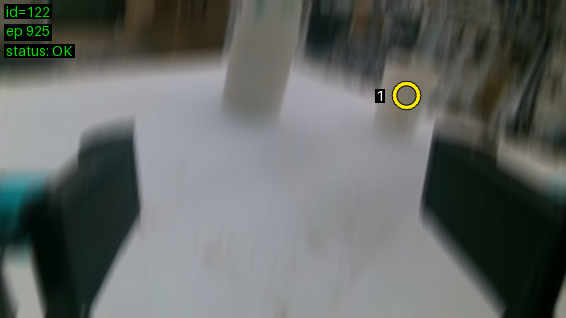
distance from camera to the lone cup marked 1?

~45.2 centimeters

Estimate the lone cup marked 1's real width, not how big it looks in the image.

~5.9 centimeters

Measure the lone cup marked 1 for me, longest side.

~9.7 centimeters

